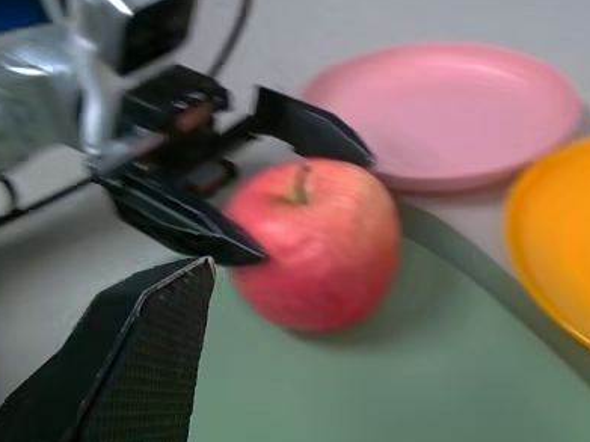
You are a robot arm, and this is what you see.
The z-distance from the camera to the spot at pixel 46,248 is 371mm.
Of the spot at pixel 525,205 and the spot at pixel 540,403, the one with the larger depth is the spot at pixel 525,205.
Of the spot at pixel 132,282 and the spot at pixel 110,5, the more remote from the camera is the spot at pixel 110,5.
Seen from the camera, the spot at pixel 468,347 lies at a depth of 258mm.
